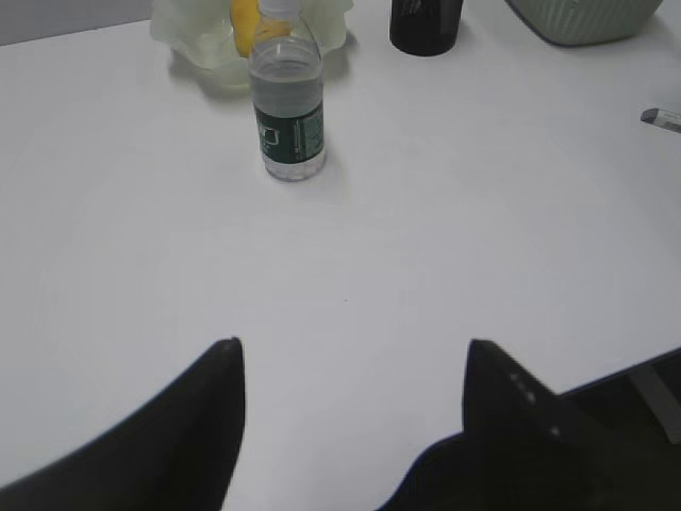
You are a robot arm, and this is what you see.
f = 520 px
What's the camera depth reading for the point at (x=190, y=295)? 40 centimeters from the camera.
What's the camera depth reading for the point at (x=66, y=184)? Looks like 47 centimeters.
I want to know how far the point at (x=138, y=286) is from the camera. Depth: 41 centimeters.
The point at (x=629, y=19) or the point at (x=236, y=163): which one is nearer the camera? The point at (x=236, y=163), I think.
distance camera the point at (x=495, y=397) Roughly 10 centimeters.
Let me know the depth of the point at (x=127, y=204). 46 centimeters or so.
